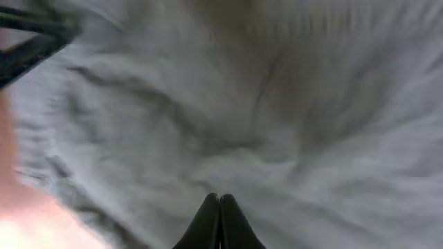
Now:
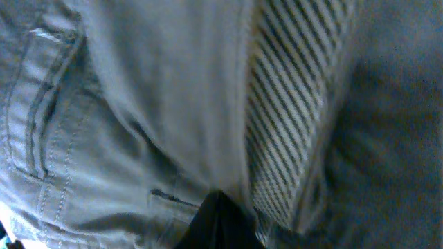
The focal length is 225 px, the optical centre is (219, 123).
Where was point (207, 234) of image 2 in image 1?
on the gripper
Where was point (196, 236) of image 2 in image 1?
on the gripper
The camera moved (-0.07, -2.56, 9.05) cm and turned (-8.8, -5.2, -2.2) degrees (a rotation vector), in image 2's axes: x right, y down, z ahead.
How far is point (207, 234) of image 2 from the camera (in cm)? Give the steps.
Match in image 1: it moves with the camera, so can't triangulate
Estimated depth ≈ 6.1 cm
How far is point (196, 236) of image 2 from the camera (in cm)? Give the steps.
Match in image 1: it moves with the camera, so can't triangulate
Estimated depth ≈ 5.9 cm
